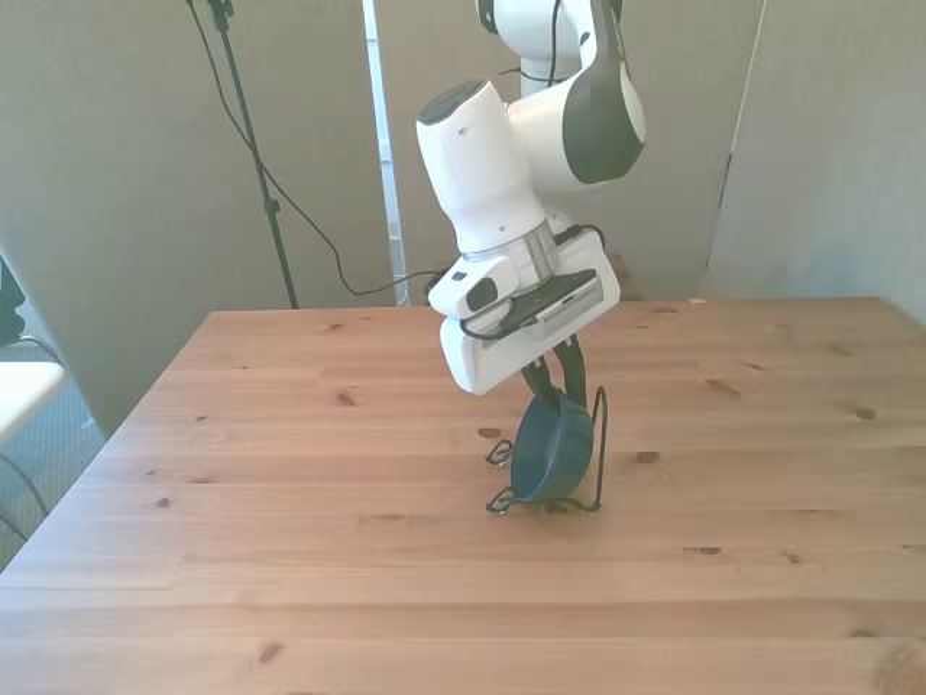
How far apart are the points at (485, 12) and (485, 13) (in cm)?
0.8
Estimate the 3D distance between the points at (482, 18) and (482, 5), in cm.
2.1
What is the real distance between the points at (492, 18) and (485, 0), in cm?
2.5
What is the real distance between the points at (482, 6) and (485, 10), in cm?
0.7
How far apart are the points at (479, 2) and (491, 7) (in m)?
0.022
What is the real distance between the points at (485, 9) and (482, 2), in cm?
1.0
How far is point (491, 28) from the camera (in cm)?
82.7
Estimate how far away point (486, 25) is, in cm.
82.4
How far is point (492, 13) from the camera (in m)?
0.797
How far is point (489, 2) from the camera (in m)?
0.785
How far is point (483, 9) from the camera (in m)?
0.799
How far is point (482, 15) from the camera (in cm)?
81.1
